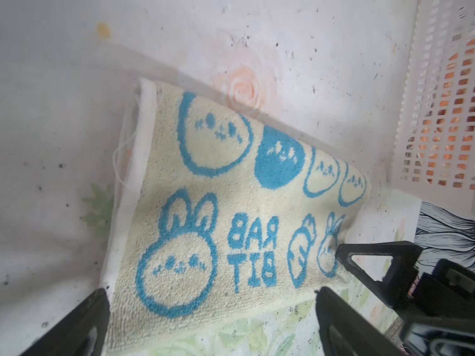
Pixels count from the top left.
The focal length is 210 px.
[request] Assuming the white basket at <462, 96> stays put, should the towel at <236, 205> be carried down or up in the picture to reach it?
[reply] Up.
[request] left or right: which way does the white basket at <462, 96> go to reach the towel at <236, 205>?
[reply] Left.
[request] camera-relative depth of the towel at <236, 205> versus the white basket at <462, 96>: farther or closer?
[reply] Closer.
